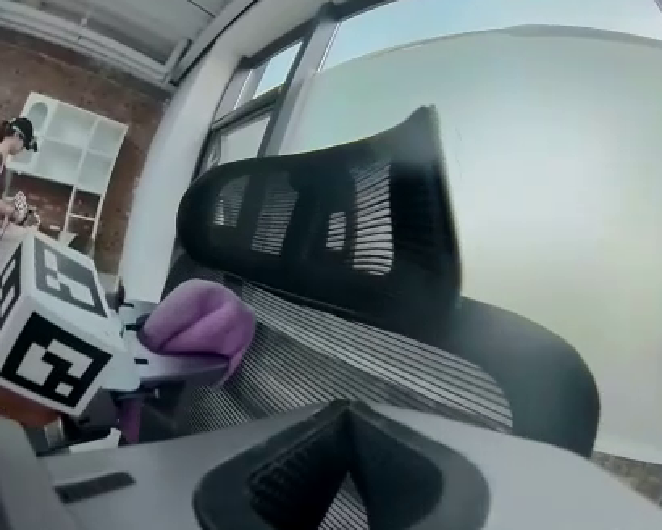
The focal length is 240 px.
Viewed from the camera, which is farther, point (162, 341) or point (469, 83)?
point (469, 83)

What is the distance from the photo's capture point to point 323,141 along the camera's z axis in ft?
3.23

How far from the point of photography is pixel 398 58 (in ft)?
2.68

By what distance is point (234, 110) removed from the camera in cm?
149.6

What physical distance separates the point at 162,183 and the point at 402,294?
1.93 metres

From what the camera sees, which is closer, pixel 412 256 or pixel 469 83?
pixel 412 256

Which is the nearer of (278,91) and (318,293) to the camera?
(318,293)

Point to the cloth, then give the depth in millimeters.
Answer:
(197, 317), 209 millimeters

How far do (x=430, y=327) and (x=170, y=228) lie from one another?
1.95 meters

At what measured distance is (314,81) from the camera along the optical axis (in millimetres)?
1115

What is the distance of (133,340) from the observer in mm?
168

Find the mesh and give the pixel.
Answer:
(378, 346)

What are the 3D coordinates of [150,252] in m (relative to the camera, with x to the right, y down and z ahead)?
(-1.280, -0.101, 1.536)

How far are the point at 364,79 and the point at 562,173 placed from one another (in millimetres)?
846

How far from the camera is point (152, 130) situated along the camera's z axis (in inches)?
85.84

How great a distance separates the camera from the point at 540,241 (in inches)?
18.46

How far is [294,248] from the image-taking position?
25.1 cm

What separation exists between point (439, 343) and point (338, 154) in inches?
8.13

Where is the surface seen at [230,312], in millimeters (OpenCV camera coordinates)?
(-95, 44, 217)
